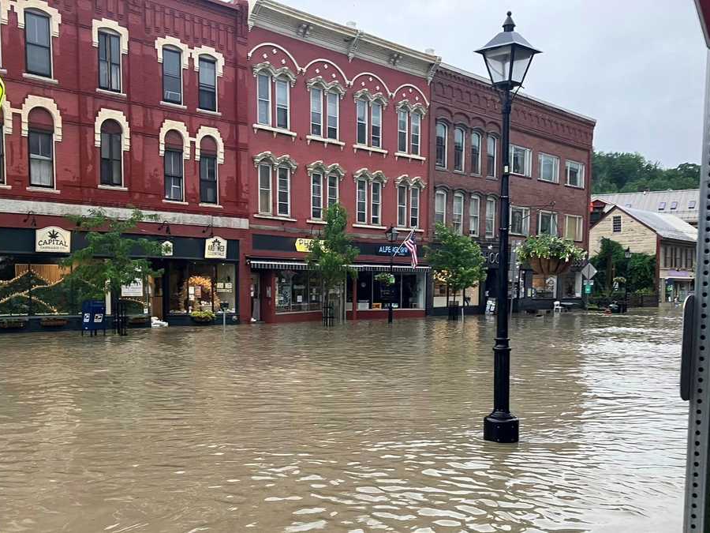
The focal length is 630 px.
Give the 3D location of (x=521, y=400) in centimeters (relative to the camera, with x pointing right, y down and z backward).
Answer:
(273, 220, -1035)

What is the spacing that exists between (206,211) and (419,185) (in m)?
12.5

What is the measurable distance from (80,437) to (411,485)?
14.1ft

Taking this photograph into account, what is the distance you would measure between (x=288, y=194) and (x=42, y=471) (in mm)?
23153

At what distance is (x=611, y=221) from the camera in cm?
6203

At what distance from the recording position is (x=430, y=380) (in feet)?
40.3

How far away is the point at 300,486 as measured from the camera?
19.7 ft

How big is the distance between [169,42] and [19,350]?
1399 centimetres

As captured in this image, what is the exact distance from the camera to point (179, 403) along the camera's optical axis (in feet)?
32.6

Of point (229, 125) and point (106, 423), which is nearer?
point (106, 423)

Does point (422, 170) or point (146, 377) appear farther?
point (422, 170)

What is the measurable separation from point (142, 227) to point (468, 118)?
20.2 metres

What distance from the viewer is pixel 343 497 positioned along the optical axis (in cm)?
571

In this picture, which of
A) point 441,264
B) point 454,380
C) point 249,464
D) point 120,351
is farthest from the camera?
point 441,264

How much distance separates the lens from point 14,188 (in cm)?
2187

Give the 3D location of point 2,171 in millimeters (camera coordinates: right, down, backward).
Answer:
(-11999, -3228, -21795)

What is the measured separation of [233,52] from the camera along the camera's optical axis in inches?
1065

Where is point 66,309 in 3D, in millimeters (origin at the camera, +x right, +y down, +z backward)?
(-10447, 1544, -23143)

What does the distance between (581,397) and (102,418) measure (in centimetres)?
758

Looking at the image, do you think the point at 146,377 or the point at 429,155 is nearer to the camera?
the point at 146,377

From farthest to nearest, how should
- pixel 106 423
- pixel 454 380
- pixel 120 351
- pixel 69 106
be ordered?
pixel 69 106 → pixel 120 351 → pixel 454 380 → pixel 106 423

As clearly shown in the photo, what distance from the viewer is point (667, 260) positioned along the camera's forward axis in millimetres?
59760

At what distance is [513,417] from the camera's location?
7.62 metres
